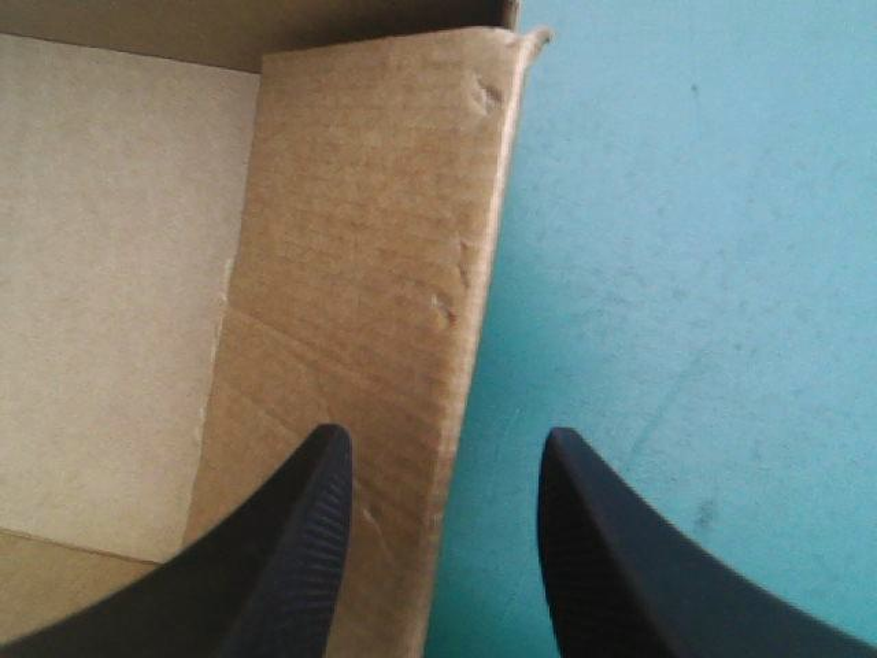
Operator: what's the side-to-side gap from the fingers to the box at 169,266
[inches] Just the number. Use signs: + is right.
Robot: -3.6
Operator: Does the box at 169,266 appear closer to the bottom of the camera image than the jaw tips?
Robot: no
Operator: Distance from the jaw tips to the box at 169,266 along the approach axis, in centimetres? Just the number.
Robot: 11.6
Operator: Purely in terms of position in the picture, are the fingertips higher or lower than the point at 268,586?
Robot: higher
